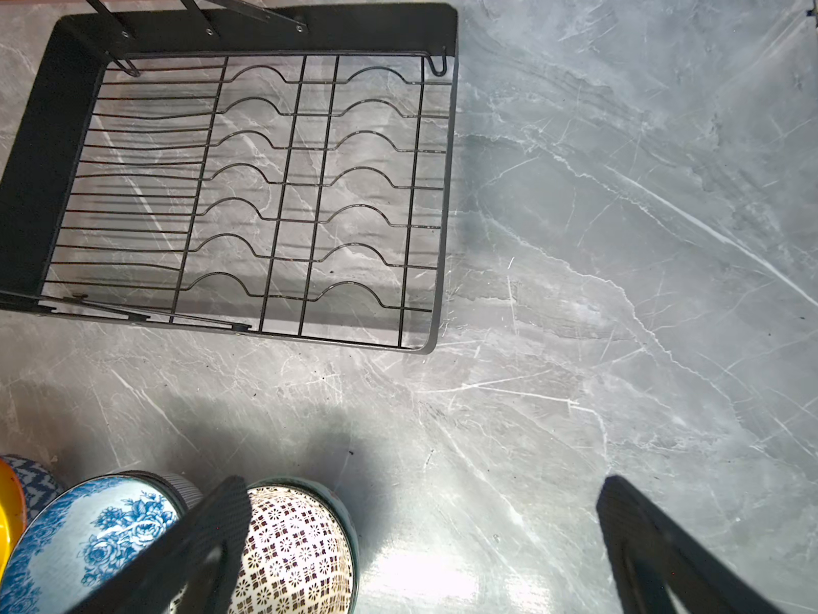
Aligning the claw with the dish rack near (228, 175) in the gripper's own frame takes 0.209 m to the left and 0.030 m up.
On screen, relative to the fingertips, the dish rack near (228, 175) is higher.
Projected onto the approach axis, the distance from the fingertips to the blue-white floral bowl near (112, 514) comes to 0.114 m.
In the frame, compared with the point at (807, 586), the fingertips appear higher.
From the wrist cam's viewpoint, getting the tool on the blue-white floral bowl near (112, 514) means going down.
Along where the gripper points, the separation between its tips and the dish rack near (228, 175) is 0.322 m.
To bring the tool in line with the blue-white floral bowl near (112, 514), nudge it left.
